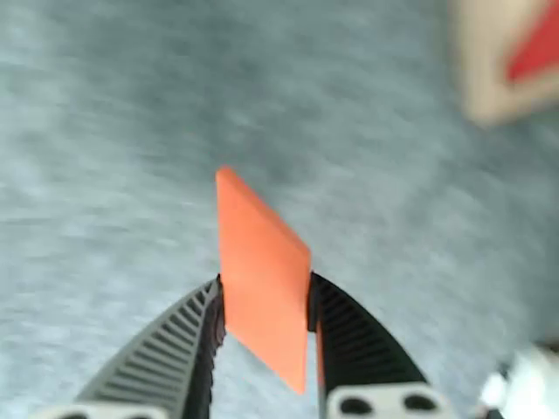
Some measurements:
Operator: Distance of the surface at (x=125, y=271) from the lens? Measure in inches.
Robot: 6.6 inches
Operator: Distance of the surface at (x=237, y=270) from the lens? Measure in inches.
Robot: 4.4 inches
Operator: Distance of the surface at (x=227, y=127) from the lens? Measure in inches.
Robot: 5.5 inches
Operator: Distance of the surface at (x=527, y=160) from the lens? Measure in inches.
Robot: 7.0 inches
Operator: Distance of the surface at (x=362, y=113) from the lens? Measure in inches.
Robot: 5.8 inches
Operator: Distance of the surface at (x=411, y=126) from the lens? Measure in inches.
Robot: 6.1 inches
